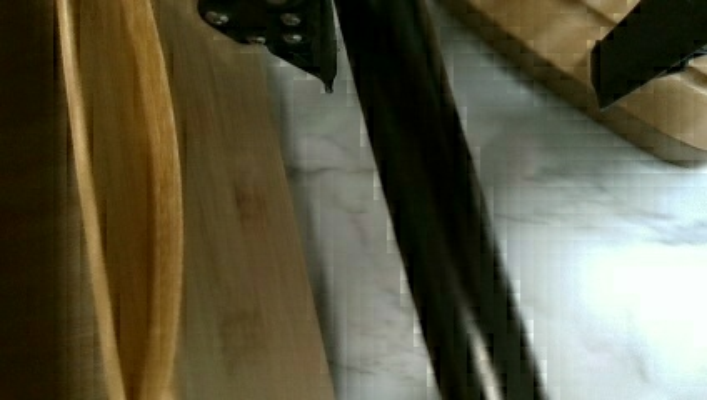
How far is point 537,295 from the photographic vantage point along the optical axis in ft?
0.621

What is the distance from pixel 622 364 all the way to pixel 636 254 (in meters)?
0.039

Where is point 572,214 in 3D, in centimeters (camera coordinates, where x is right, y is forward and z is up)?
(7.9, 19.2, -0.7)

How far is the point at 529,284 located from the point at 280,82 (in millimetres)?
131

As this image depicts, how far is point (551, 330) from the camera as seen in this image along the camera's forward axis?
0.186 m

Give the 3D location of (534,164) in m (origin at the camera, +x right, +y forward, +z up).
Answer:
(0.066, 0.197, 0.012)

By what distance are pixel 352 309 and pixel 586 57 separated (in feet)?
0.416

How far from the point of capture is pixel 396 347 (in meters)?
0.196

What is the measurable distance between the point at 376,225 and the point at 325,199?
0.078ft

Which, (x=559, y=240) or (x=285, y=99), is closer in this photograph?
(x=559, y=240)

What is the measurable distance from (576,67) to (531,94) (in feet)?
0.069

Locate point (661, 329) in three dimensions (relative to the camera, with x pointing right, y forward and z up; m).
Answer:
(0.104, 0.180, -0.047)

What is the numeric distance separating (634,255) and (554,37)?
0.084 metres

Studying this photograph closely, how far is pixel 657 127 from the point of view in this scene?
175 millimetres

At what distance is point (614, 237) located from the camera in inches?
7.38

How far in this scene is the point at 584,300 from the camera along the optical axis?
18.6cm

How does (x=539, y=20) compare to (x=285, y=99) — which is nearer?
(x=539, y=20)

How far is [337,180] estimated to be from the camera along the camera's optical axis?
0.693ft

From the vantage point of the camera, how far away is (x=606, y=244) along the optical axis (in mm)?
188

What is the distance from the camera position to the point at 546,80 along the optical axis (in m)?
0.197

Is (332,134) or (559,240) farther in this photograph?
(332,134)
